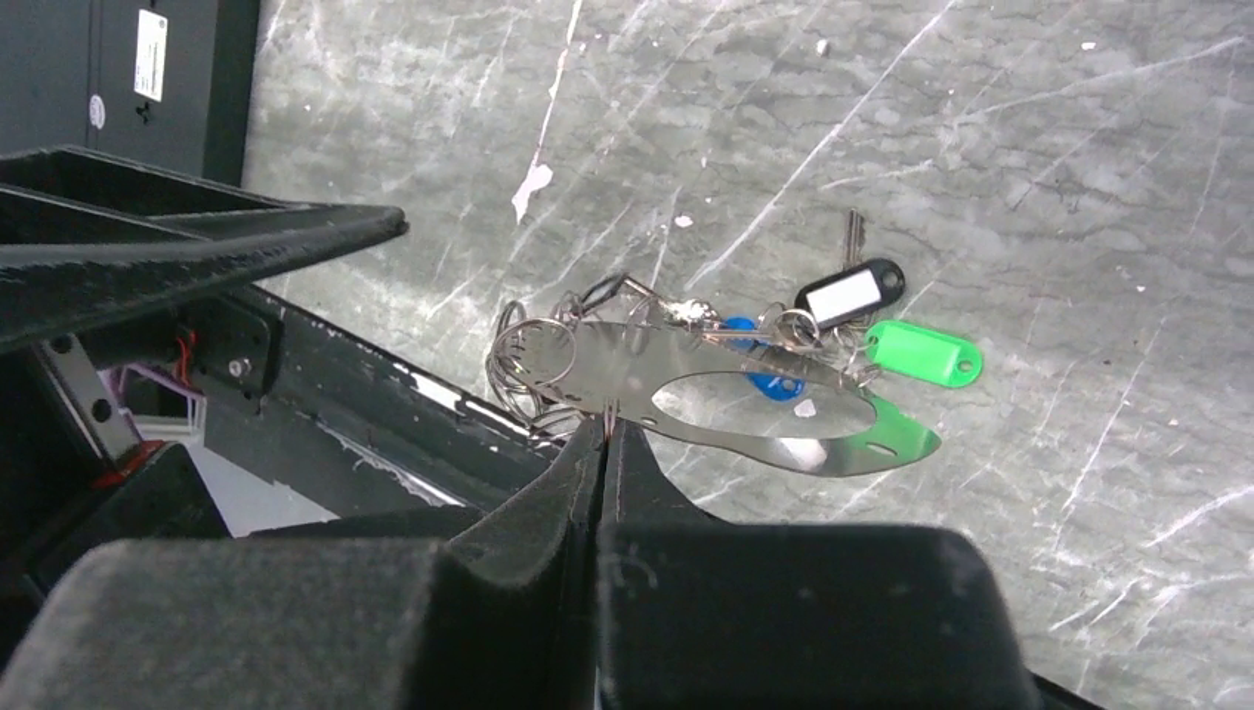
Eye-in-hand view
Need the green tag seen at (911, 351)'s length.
5.0 centimeters
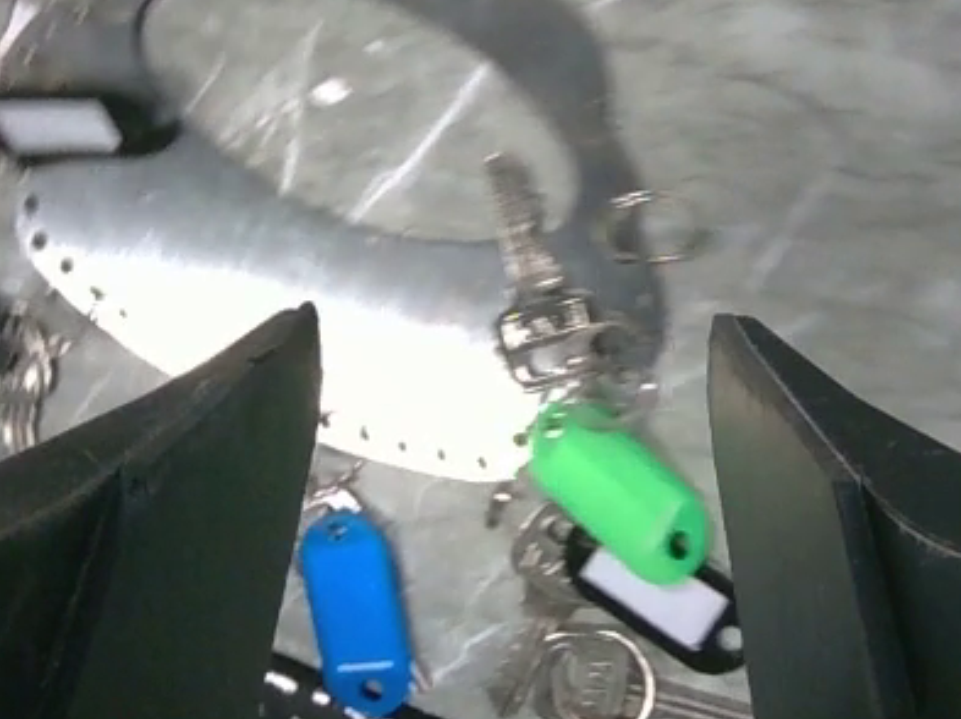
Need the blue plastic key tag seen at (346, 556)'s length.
4.9 centimeters
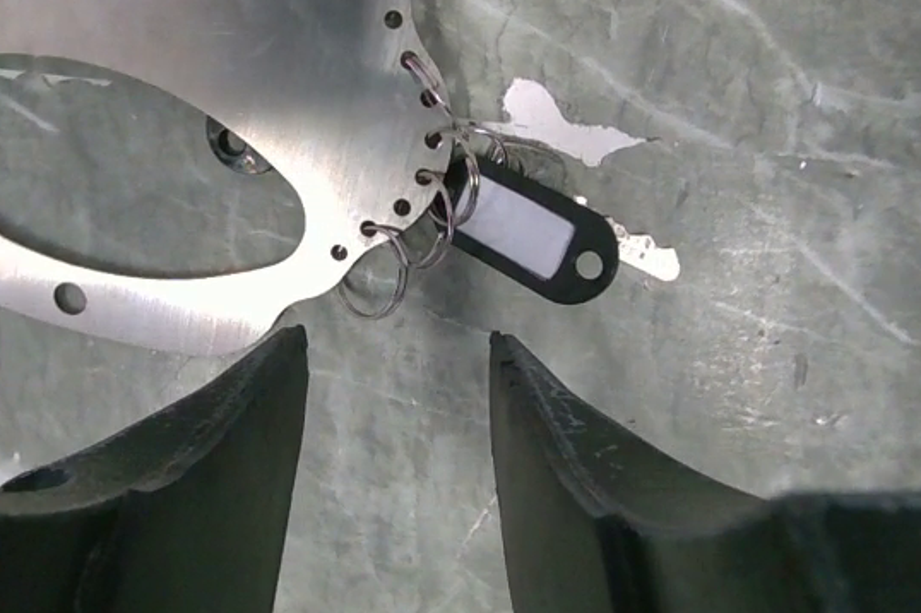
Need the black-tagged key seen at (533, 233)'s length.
3.5 centimeters
